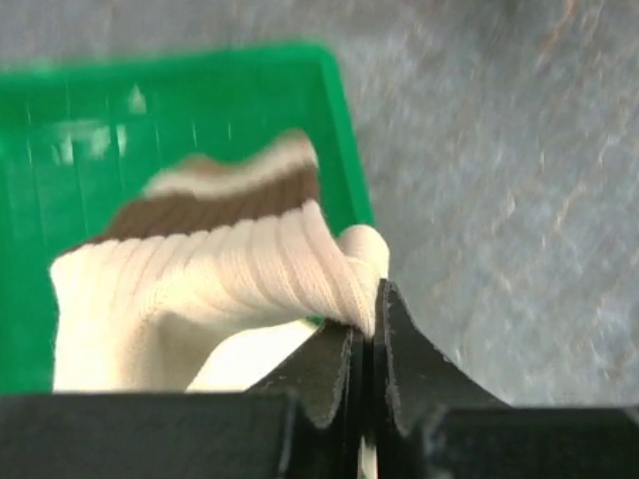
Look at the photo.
<question>How far does point 381,20 lie from the point of view of this shot?
(A) 45 cm (B) 77 cm (C) 15 cm (D) 26 cm</question>
<answer>(A)</answer>
<question>what depth is point 527,43 at
(A) 82 cm (B) 46 cm</question>
<answer>(B)</answer>
<question>What is the depth value of point 44,333?
(A) 63 cm (B) 20 cm (C) 36 cm</question>
<answer>(C)</answer>
<question>Find the real distance, not the image one, between point 412,94 and point 44,333.
(A) 31 cm (B) 17 cm</question>
<answer>(A)</answer>
<question>Would point 243,112 be more than 20 cm from the camera in this shot?
(A) Yes (B) No</question>
<answer>(A)</answer>
<question>what is distance between point 37,388 and point 527,43
(A) 45 cm (B) 27 cm</question>
<answer>(A)</answer>
<question>Compared with point 521,232, is point 37,388 farther from the camera?
(A) Yes (B) No</question>
<answer>(B)</answer>
